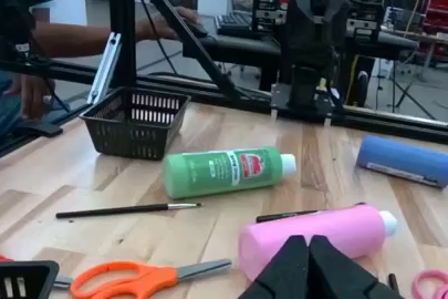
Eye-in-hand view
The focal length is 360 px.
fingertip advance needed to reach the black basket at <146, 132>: 0.35 metres.
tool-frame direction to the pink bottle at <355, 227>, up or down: Down.
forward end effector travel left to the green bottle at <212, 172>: 0.28 metres.
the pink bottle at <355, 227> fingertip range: 0.23 metres.
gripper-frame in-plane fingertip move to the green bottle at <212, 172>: Left 0.08 metres, down 0.07 metres.
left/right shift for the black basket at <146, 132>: Left 0.17 metres.
